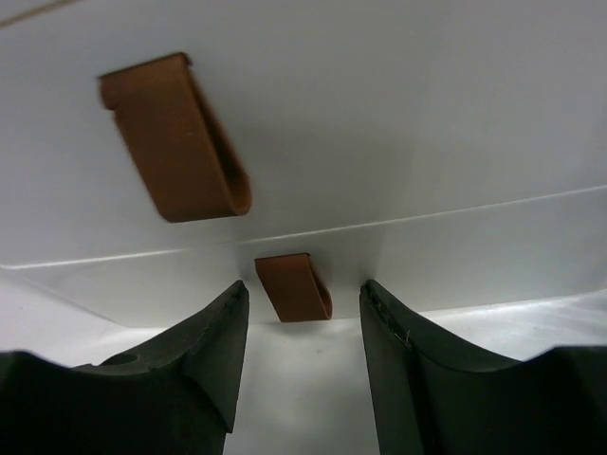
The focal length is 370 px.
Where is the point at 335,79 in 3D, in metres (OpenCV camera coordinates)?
(0.006, -0.032, 0.078)

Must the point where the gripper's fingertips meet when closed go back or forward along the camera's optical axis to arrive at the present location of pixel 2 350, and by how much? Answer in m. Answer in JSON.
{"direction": "forward", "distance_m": 0.078}

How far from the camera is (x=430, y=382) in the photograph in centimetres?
6.4

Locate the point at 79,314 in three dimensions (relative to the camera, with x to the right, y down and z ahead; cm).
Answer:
(-14.1, 5.2, 22.7)

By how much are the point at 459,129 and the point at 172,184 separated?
0.071 metres

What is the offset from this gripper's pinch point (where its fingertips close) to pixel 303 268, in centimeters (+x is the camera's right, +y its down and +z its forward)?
(0.0, -1.0, -1.8)

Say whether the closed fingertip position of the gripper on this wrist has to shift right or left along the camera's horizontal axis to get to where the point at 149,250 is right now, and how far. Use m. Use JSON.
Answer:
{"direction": "left", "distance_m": 0.055}

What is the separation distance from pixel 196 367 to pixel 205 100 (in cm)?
5.8

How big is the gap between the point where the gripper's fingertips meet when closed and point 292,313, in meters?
0.012

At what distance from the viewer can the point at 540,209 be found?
0.353 feet

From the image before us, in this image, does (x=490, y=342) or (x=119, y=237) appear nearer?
(x=119, y=237)

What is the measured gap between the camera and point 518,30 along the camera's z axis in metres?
0.069

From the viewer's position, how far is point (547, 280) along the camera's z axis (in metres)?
0.140

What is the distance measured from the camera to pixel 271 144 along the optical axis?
92 millimetres

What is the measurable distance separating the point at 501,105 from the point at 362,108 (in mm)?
30

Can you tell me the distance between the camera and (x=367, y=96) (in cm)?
8.1

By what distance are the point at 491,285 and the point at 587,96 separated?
0.084 m

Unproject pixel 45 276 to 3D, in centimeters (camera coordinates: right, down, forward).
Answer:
(-11.0, 1.9, 15.5)

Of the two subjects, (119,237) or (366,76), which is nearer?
(366,76)

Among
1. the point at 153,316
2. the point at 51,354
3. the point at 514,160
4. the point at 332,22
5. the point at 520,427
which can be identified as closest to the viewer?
the point at 520,427

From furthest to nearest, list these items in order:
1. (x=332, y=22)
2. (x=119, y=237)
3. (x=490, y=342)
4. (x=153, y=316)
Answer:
(x=153, y=316)
(x=490, y=342)
(x=119, y=237)
(x=332, y=22)

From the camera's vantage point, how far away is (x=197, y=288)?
157 millimetres

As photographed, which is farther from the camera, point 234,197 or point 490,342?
point 490,342

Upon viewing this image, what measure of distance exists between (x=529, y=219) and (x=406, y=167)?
1.81 inches

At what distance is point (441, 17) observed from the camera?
0.222 feet

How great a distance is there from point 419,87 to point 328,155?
27 millimetres

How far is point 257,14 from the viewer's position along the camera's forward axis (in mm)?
69
